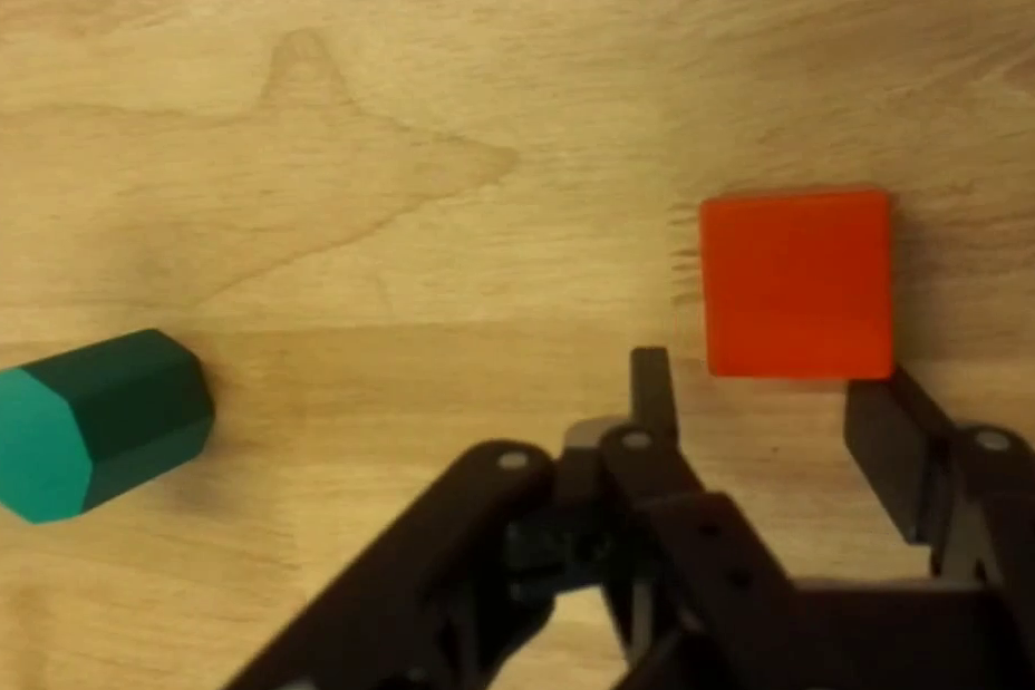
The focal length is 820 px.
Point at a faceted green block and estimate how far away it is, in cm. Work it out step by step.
Position in the image: (92, 418)
Opposite edges: (67, 352), (109, 498)
Size in the image = √((109 - 67)² + (498 - 352)²) = 152 px
Physical size ≈ 3.6 cm
Distance = focal length · physical size / size in the image = 820 · 3.6 / 152 = 19.4 cm
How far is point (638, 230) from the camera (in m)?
0.18
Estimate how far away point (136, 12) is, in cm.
20.1
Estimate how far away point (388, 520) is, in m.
0.21
